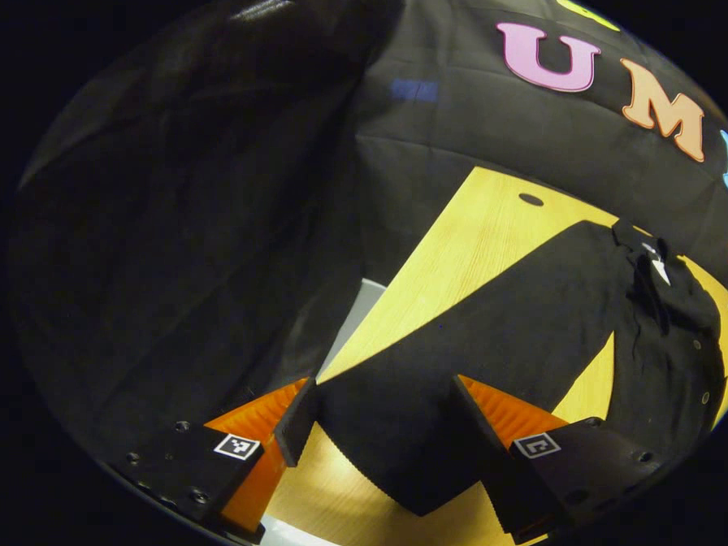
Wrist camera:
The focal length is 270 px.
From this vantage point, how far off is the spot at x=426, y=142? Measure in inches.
about 26.7 inches

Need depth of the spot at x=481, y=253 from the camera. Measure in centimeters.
about 27.5 centimeters

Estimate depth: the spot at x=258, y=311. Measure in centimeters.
about 57.8 centimeters

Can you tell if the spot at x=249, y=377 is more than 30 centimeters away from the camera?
yes

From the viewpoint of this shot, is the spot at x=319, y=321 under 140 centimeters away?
yes

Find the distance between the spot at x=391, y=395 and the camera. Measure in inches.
about 6.1 inches

